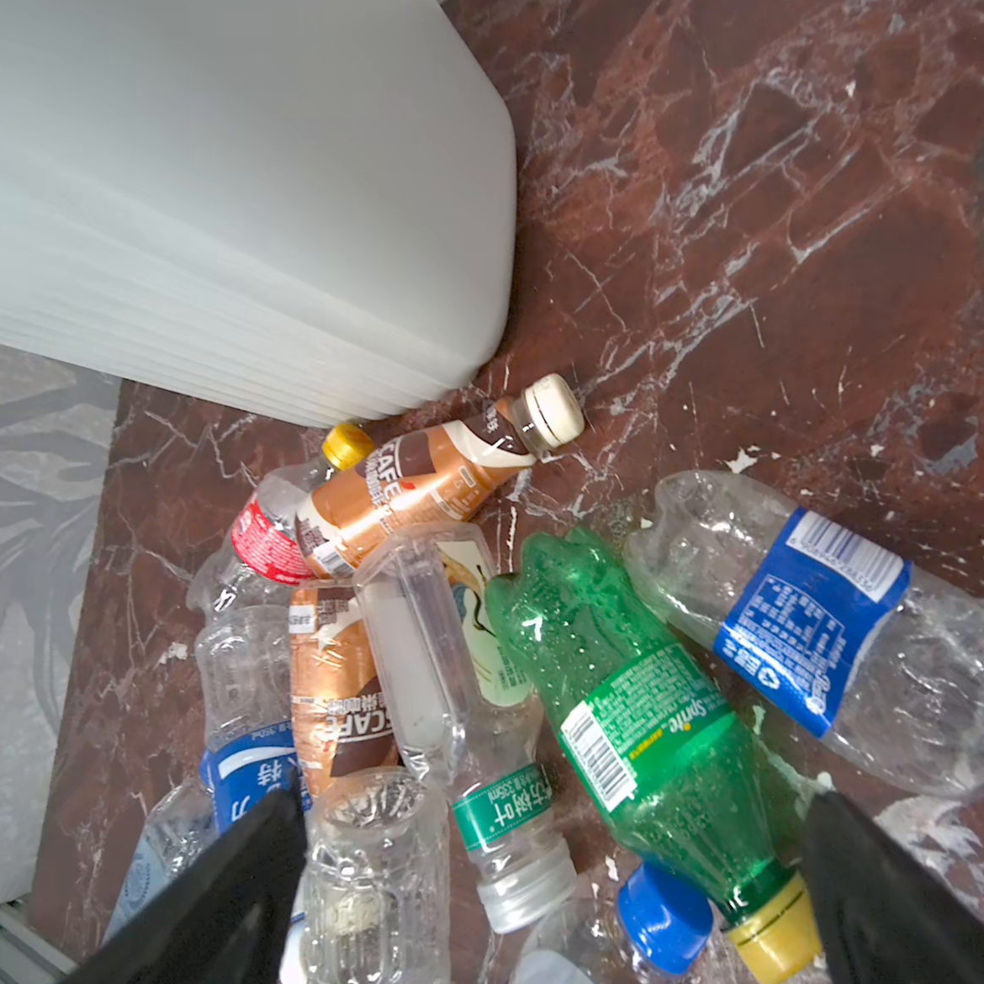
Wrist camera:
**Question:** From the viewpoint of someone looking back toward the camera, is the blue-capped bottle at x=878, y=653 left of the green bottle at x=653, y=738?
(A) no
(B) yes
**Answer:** B

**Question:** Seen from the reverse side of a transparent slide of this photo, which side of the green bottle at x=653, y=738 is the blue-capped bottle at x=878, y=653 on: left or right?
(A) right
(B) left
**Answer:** B

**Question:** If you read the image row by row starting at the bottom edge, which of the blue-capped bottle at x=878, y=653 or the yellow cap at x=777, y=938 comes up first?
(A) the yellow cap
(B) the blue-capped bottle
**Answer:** A

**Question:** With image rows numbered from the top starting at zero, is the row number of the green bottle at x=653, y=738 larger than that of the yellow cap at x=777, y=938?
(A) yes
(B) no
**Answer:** B

